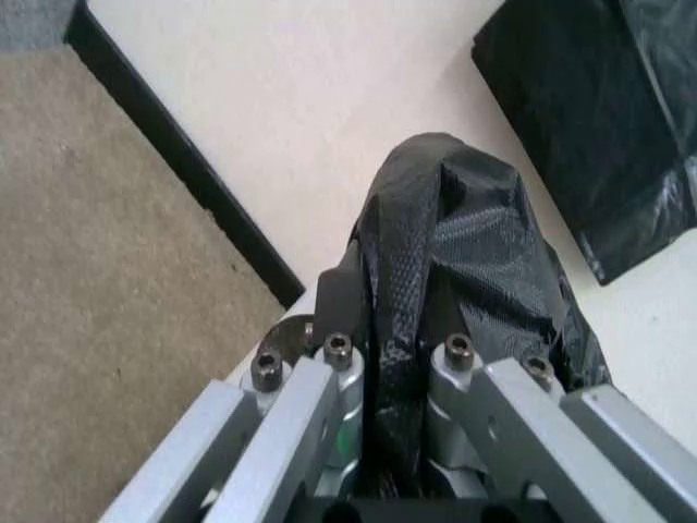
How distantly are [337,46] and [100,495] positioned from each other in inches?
17.62

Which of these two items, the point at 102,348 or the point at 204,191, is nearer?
the point at 102,348

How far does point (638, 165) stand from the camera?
38.9 centimetres

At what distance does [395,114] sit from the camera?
0.465 metres

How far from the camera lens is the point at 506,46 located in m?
0.382

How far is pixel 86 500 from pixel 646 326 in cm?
69.1

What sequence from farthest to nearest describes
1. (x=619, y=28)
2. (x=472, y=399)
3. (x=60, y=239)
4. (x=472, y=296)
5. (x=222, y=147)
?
(x=222, y=147)
(x=60, y=239)
(x=619, y=28)
(x=472, y=296)
(x=472, y=399)

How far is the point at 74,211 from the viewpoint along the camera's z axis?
413 mm

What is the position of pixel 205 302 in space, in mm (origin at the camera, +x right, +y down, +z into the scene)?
(-203, 42, 501)

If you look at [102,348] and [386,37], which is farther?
[386,37]

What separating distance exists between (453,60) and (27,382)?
513mm

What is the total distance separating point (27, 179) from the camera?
1.273 ft

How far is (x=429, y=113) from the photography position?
17.95 inches

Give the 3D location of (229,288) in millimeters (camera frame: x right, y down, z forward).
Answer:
(-183, 29, 545)

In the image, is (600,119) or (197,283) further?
(197,283)

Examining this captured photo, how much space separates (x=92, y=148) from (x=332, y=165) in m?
0.321

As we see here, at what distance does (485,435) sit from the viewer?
82mm

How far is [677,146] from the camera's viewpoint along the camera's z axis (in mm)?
376

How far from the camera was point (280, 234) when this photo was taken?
57.0cm

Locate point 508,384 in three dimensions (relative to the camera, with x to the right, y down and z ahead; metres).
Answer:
(0.035, 0.020, 0.077)

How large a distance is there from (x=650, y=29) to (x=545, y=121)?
0.105 m

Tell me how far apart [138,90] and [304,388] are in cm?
57.1

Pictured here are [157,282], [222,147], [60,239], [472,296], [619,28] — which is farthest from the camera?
[222,147]
